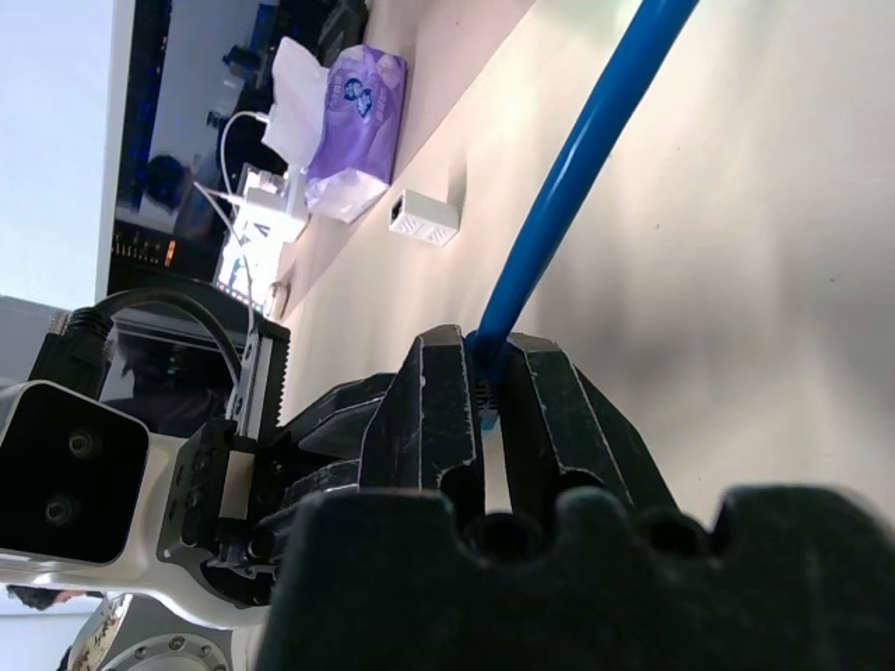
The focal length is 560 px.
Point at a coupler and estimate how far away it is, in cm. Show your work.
Pixel: (423, 217)
Edges: (418, 238), (431, 197)
Apparent size = √((431 - 418)² + (238 - 197)²) = 43 px
Physical size ≈ 2.4 cm
Distance from the camera = focal length · physical size / apparent size = 560 · 2.4 / 43 = 31.3 cm
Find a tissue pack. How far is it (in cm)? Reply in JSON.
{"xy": [346, 99], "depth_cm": 45.2}
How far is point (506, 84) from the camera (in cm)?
29.1
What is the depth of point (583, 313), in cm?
19.6
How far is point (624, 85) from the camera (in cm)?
7.7
